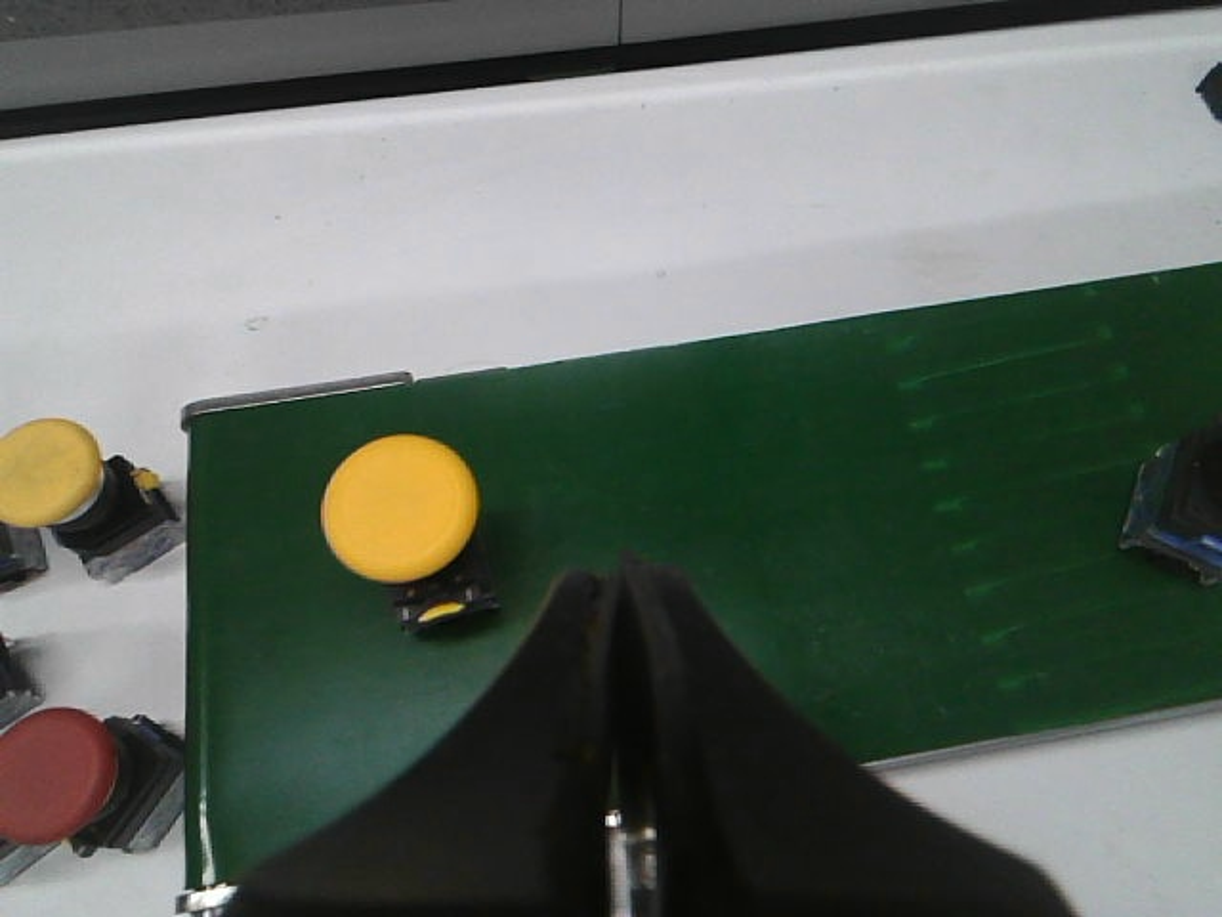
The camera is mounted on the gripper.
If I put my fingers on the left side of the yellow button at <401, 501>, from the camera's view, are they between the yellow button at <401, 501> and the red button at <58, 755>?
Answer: yes
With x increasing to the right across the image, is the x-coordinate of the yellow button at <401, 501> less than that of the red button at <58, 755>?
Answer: no
